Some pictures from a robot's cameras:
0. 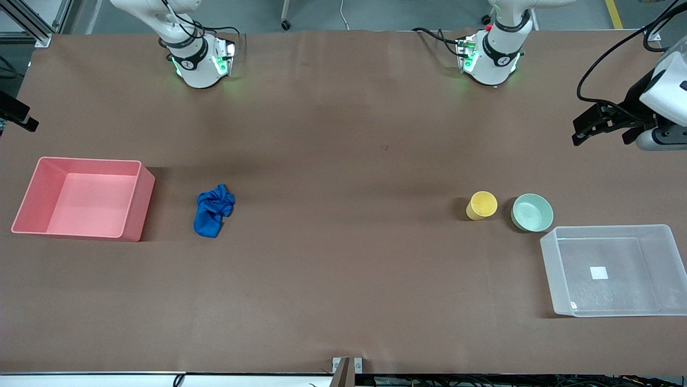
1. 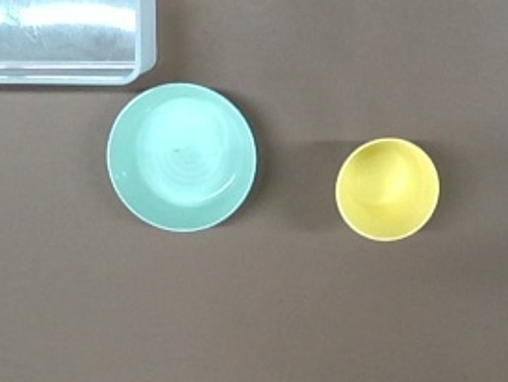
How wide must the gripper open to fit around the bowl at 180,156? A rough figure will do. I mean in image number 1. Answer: 0.12m.
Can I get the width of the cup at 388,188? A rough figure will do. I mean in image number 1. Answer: 0.08m.
